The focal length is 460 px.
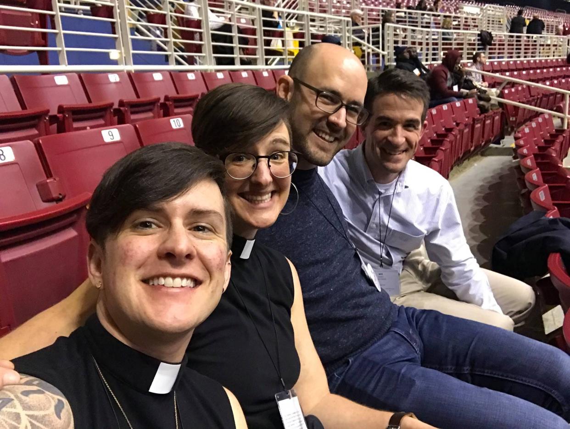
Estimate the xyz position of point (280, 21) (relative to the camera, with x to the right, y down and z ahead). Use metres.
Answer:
(-0.06, -2.50, 5.99)

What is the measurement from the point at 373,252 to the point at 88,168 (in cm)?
89

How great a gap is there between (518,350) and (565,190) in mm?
1892

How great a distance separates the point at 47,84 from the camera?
251 cm

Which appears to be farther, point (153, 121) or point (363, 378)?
point (153, 121)

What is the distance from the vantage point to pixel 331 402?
0.93 m

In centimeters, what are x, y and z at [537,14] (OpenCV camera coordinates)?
(965, -766, 1766)

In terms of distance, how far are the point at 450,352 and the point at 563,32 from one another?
1896 centimetres

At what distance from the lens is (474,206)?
3.37 metres

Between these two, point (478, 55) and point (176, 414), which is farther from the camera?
point (478, 55)

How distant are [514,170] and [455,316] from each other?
3670 millimetres

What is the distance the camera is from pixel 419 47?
26.4 feet

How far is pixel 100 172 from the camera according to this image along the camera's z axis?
1.38 m

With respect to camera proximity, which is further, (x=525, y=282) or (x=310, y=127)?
(x=525, y=282)

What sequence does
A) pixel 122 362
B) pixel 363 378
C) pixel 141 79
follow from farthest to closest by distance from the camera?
pixel 141 79 > pixel 363 378 > pixel 122 362

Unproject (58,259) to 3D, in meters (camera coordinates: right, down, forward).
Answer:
(-0.47, 0.09, 0.95)

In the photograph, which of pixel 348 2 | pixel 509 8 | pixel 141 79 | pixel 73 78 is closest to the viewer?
pixel 73 78

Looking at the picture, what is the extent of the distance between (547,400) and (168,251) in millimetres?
1027

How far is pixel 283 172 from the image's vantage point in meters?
0.88

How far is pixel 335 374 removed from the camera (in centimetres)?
106

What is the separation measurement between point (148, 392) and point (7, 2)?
3646 mm

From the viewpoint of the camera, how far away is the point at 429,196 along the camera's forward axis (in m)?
1.44

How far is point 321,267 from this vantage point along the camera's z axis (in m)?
1.07
